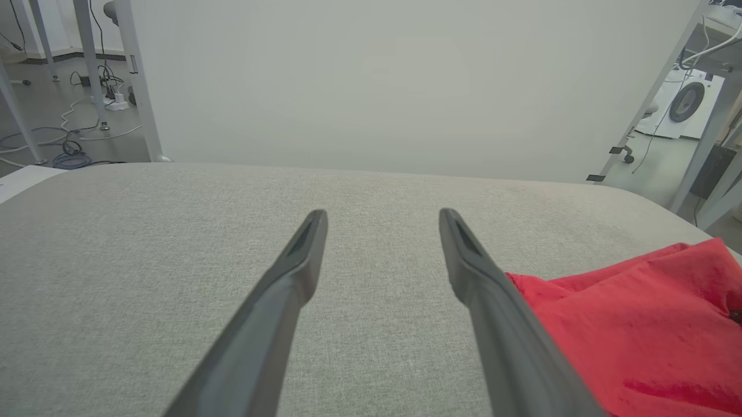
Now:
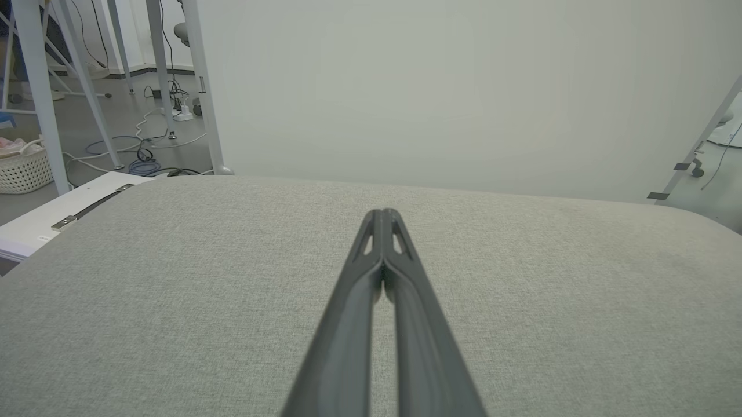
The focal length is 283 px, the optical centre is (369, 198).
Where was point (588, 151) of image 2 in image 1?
[533, 137]
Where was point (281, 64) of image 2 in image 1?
[224, 42]
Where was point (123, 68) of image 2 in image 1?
[44, 52]
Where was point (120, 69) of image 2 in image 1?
[41, 53]
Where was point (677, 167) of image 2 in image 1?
[612, 150]
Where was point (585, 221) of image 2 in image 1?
[531, 199]
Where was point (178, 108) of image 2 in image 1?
[111, 96]
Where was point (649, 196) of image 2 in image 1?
[588, 178]
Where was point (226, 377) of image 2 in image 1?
[159, 376]
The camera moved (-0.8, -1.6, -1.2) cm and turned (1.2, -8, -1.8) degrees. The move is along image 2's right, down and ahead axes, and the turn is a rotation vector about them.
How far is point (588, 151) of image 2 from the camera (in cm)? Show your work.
Same point in image 1: (533, 137)
Lens distortion: small
With the camera's turn undone = (533, 137) rotated by (-1.2, 8, 1.8) degrees = (592, 144)
Parallax in y = 144 - 151 = -7 px, too small to triangulate
Depth ≈ 67.6 cm
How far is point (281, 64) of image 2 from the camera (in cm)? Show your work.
Same point in image 1: (224, 42)
Lens distortion: small
With the camera's turn undone = (224, 42) rotated by (-1.2, 8, 1.8) degrees = (277, 55)
Parallax in y = 55 - 64 = -9 px, too small to triangulate
Depth ≈ 58.1 cm
